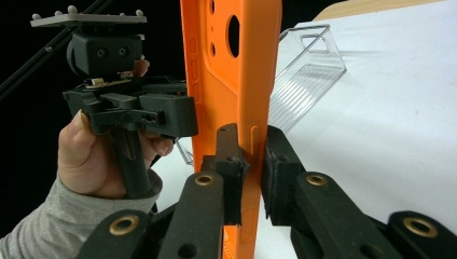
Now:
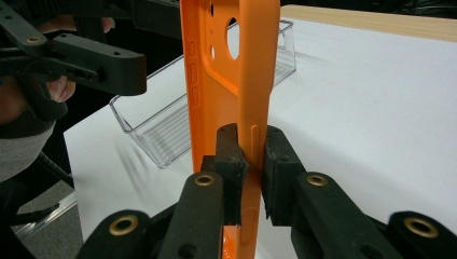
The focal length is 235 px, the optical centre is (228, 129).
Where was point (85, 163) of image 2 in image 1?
[166, 196]
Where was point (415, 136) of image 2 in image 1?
out of view
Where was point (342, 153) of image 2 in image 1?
[415, 151]
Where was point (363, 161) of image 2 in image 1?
[446, 156]
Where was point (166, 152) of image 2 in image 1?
hidden
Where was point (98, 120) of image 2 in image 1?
[172, 156]
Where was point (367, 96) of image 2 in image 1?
[438, 78]
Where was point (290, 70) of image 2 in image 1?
[340, 72]
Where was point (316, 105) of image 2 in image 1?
[375, 102]
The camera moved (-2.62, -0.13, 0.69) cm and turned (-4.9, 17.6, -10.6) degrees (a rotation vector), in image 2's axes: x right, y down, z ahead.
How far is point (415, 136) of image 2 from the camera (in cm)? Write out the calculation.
Match in image 1: out of view, so can't triangulate
Depth by eye ≈ 22.7 cm
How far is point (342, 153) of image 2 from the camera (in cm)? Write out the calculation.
Match in image 1: (415, 151)
Lens distortion: small
With the camera's turn undone = (415, 151) rotated by (4.9, -17.6, 10.6) degrees = (313, 151)
Parallax in x = 313 - 342 = -29 px
Pixels from centre = 313 - 228 = 85 px
Depth = (focal length · move right - pixels from centre · move ahead) / parallax = (235 · (-2.62) - 85 · 0.69) / (-29) = (-615.7 - 58.65) / (-29) = -674.35 / (-29) = 23.3 cm
